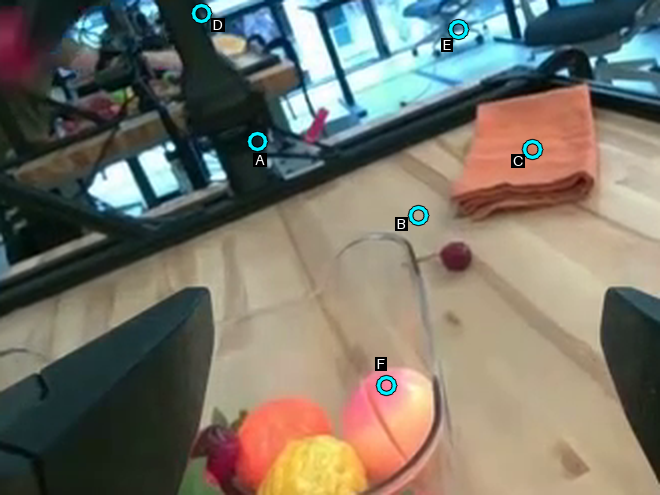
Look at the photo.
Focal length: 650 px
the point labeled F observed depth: 31.8 centimetres
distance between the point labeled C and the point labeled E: 362.8 centimetres
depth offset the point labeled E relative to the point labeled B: 335.7 centimetres
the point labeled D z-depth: 66.3 centimetres
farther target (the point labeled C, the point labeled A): The point labeled A
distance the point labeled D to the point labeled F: 48.8 centimetres
